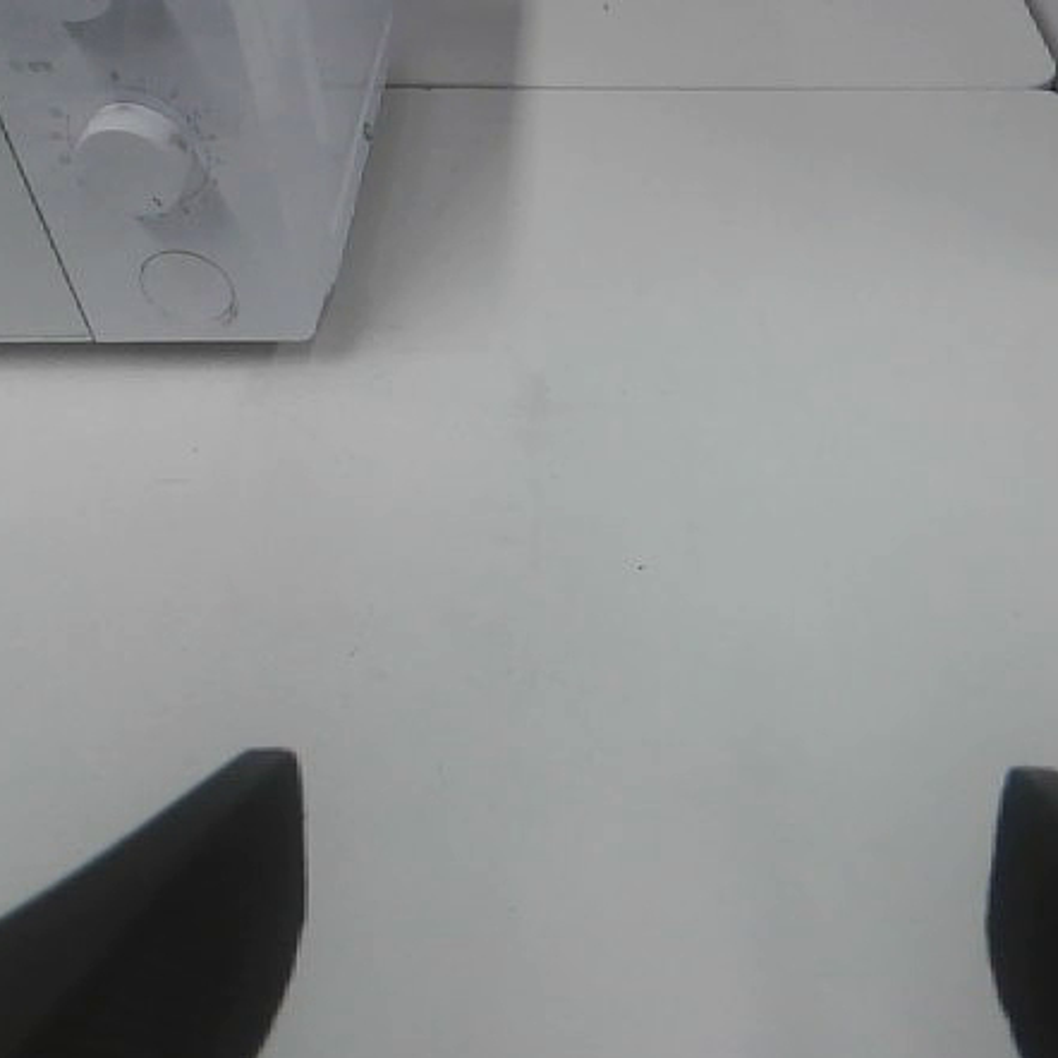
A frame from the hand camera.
<question>the round button seen at (185, 286), width
In m, please.</question>
<answer>It measures about 0.035 metres.</answer>
<question>Could you work out the distance between the round button seen at (185, 286) and the power knob seen at (137, 156), in m?</question>
<answer>The distance is about 0.067 metres.</answer>
